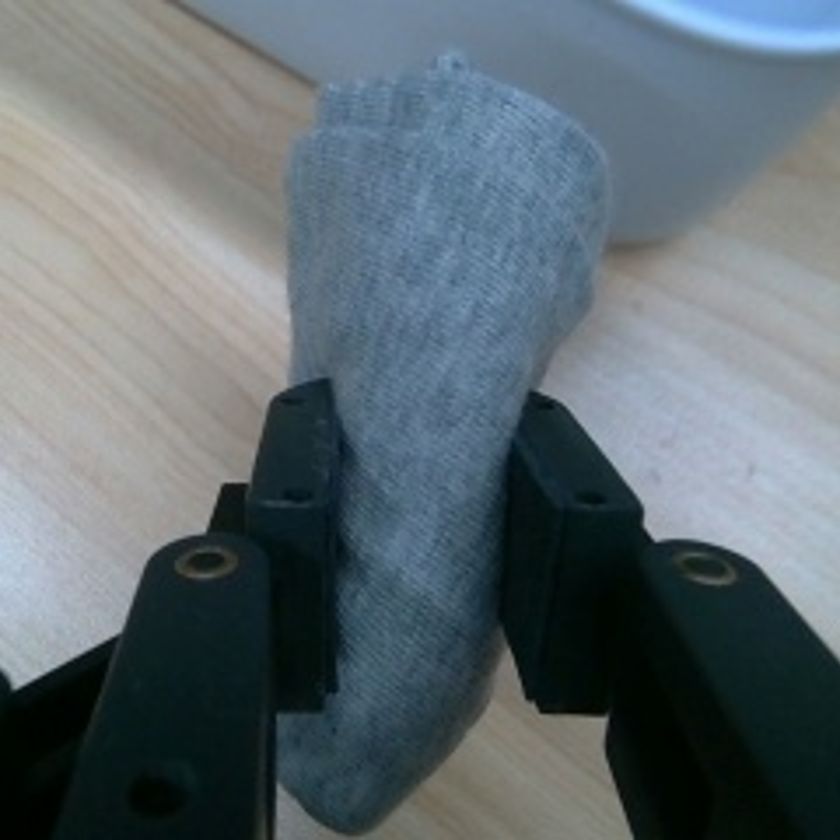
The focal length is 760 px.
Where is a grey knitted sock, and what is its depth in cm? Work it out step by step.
Location: (446, 173)
Edge pixels: (439, 762), (448, 62)
Apparent size = sqrt((448 - 439)**2 + (762 - 62)**2) = 700 px
Physical size ~ 7.9 cm
Depth = focal length * physical size / apparent size = 760 * 7.9 / 700 = 8.6 cm
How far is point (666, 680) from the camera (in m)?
0.06
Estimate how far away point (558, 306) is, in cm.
8.8
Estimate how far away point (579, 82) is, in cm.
13.2
